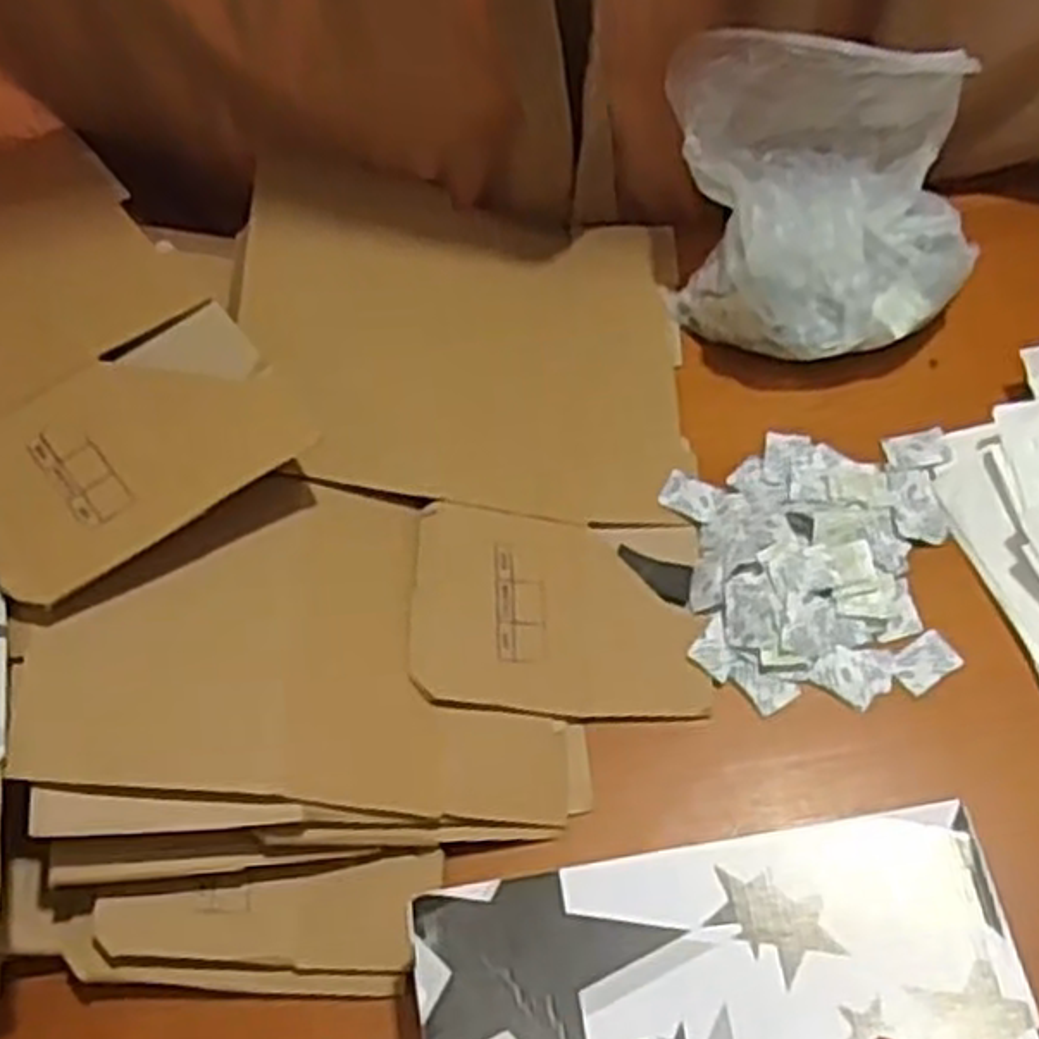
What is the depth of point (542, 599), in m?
0.732
